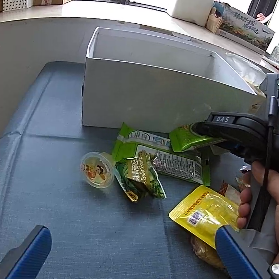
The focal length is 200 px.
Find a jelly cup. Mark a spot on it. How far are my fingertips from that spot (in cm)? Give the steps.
Where the fingertips would meet: pixel (134, 221), depth ≈ 13.1 cm
Jelly cup: pixel (98, 170), depth ≈ 24.4 cm
Ahead = object depth - fingertip depth = 24.4 - 13.1 = 11.3 cm
Right of the fingertips ≈ -4.5 cm
Down from the fingertips ≈ -3.4 cm
Distance = sqrt(ahead^2 + right^2 + down^2) = sqrt(11.3^2 + (-4.5)^2 + (-3.4)^2) = 12.6 cm
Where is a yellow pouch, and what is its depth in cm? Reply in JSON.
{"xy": [203, 214], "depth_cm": 22.6}
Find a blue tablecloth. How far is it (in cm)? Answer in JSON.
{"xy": [73, 236], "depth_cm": 20.7}
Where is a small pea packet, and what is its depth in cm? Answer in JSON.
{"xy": [142, 178], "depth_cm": 23.6}
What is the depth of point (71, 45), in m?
0.429
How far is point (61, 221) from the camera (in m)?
0.215
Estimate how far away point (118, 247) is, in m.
0.211
